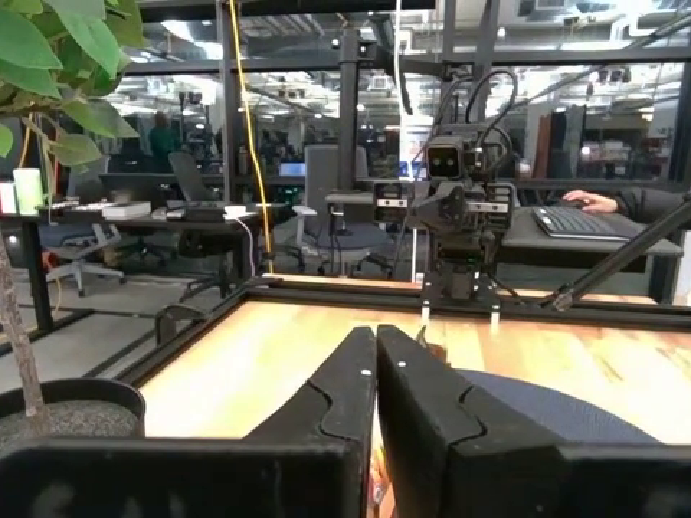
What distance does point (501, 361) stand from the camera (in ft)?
1.951

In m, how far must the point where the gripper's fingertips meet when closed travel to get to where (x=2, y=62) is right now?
0.200

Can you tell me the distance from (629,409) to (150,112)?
398.4cm

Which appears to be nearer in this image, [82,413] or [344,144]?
[82,413]

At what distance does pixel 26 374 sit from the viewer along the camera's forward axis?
0.261 metres

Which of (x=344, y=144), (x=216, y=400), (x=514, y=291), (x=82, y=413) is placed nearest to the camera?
(x=82, y=413)

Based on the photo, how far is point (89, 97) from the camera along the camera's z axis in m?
0.249

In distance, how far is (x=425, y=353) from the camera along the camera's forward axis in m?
0.087

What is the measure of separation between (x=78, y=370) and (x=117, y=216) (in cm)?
79.0

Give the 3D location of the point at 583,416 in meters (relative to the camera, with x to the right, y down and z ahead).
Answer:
(0.238, 0.158, 0.468)

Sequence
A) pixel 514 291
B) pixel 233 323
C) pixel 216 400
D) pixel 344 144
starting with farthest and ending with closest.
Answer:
pixel 344 144
pixel 514 291
pixel 233 323
pixel 216 400

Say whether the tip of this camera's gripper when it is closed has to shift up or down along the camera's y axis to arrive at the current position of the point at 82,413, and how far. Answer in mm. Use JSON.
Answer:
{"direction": "down", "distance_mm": 85}

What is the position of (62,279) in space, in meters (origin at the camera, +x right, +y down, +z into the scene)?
(-2.209, 0.163, 3.551)

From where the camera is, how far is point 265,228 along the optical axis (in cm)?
225.9

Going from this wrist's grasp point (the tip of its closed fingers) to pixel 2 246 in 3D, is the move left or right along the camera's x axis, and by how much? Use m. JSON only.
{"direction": "left", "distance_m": 0.198}

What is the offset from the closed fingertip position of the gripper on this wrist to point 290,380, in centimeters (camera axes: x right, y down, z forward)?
(-7.1, 12.0, 42.6)

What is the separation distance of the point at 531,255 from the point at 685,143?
2.922 m

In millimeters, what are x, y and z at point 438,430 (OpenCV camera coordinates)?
(12, 23, 62)

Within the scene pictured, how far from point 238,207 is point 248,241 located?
0.762 feet

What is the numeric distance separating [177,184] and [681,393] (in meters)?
2.550

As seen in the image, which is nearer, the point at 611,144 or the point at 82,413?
the point at 82,413

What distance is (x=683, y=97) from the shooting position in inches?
122.25

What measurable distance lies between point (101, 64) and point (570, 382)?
0.554m

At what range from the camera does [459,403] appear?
67mm

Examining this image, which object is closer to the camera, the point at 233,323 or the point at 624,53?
the point at 233,323

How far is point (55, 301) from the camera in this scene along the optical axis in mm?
3177

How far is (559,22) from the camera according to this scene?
10.588 feet
